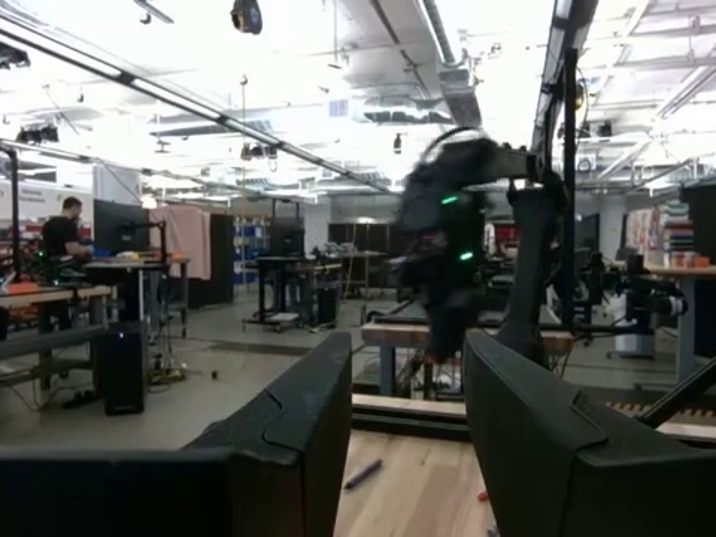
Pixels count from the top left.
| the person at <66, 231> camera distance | 381.7 cm |
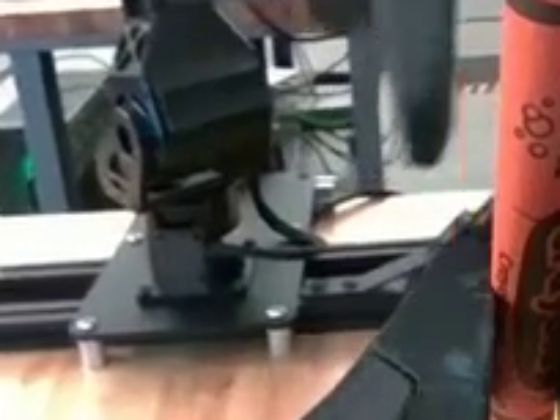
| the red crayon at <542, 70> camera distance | 7.2 cm |
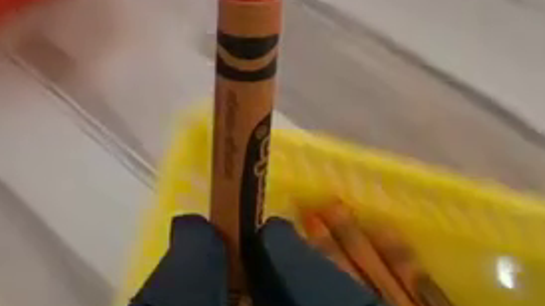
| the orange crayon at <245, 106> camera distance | 9.1 cm |
